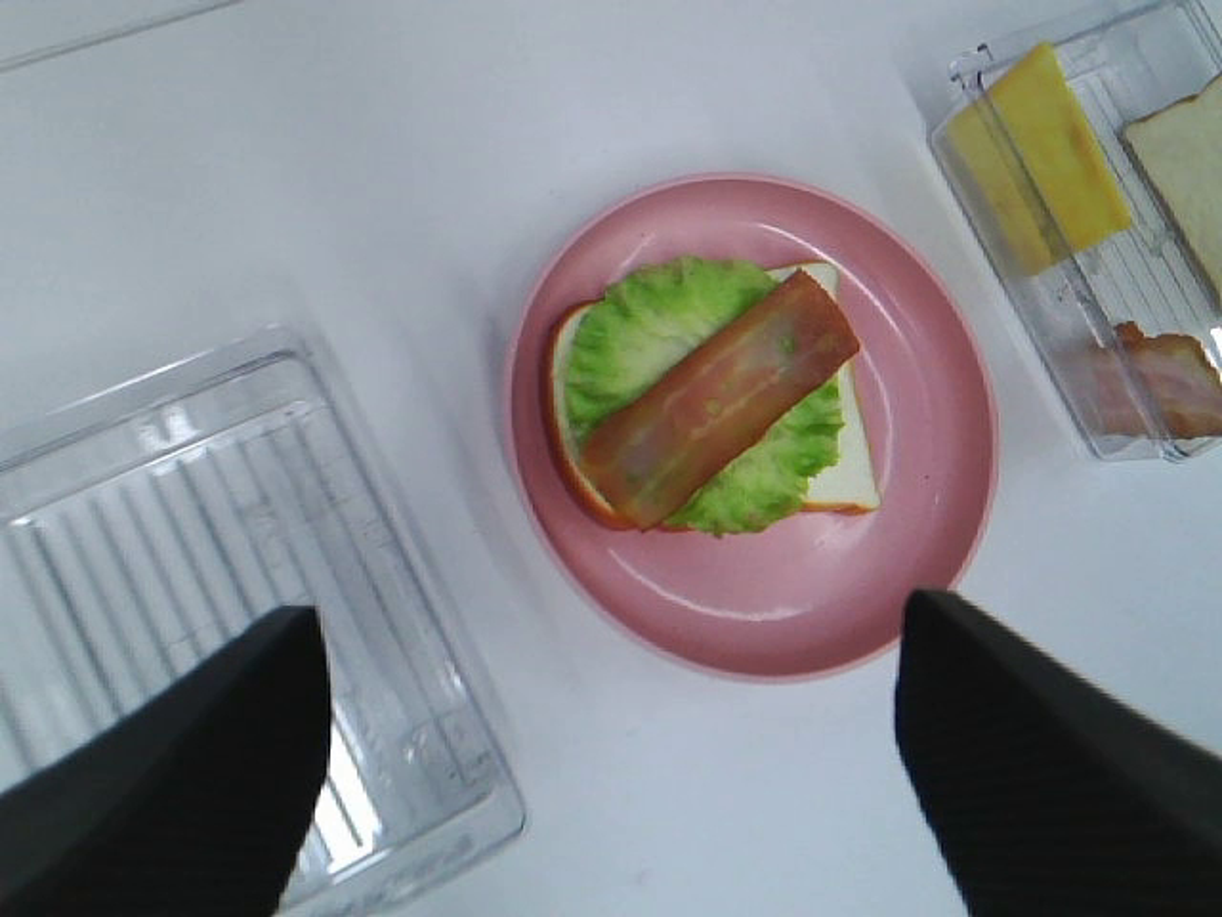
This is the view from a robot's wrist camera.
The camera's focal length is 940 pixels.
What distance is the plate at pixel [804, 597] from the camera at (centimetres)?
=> It's roughly 39.8 centimetres from the lens.
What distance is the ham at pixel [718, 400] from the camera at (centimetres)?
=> It's roughly 37.4 centimetres from the lens.
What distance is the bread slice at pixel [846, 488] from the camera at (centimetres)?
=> It's roughly 39.1 centimetres from the lens.
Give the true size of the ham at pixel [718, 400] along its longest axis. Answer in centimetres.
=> That's around 12.5 centimetres.
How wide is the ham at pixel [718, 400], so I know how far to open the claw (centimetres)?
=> The ham at pixel [718, 400]: about 4.4 centimetres.
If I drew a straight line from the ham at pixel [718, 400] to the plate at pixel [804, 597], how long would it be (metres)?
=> It's about 0.094 metres.
